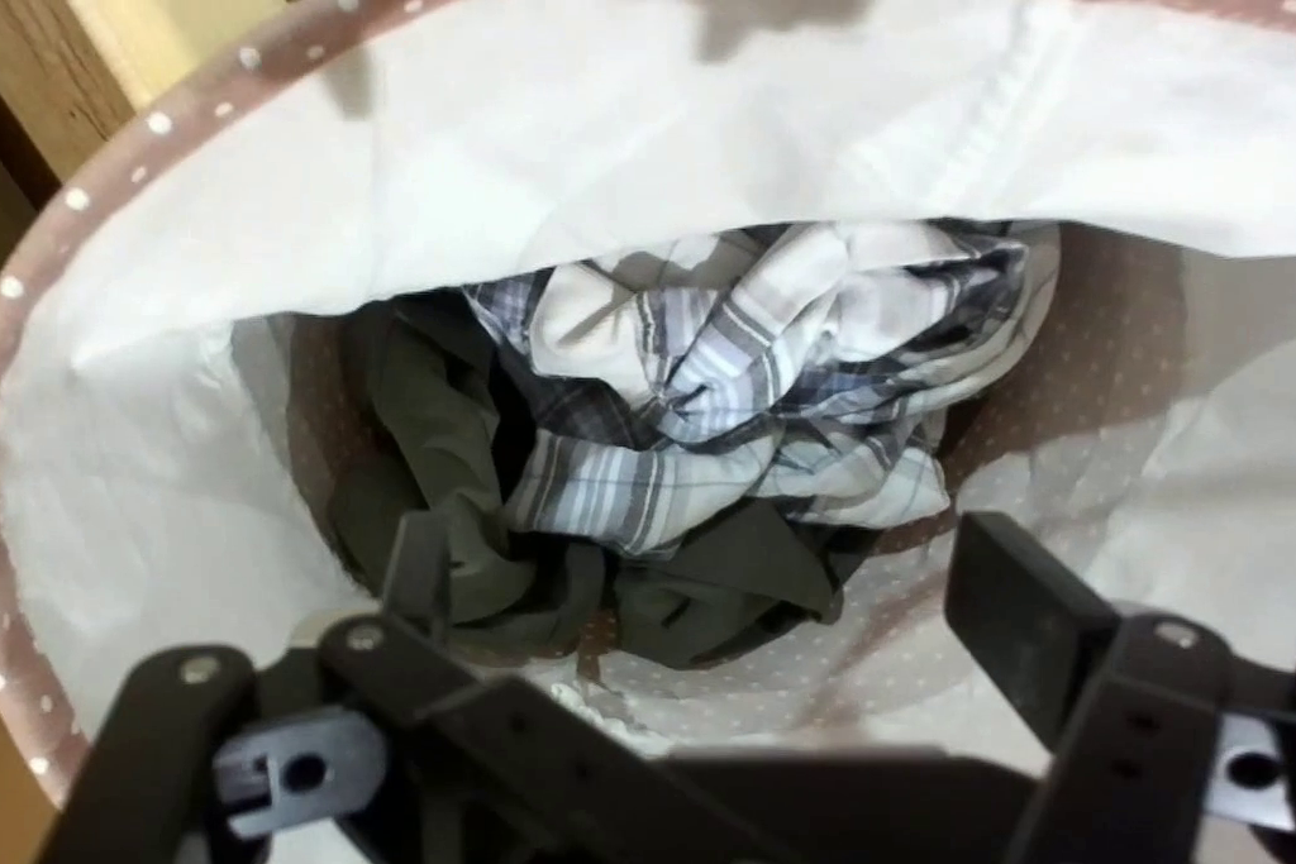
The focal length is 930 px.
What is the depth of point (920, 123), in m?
0.244
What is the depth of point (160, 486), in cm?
33.5
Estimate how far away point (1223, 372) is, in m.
0.343
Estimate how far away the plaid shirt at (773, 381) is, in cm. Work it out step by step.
Real size: about 22.3 cm
Edge pixels: (532, 409), (1021, 354)
Size in the image = sqrt((1021 - 532)^2 + (409 - 354)^2) = 492 px
Distance = focal length * real size / size in the image = 930 * 22.3 / 492 = 42.2 cm
